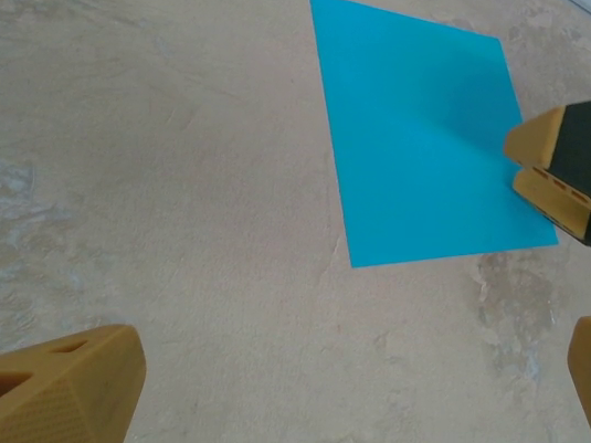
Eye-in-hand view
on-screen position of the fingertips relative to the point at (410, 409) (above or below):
above
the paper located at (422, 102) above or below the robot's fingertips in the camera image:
above
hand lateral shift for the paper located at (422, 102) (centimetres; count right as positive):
5.4
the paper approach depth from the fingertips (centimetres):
25.1
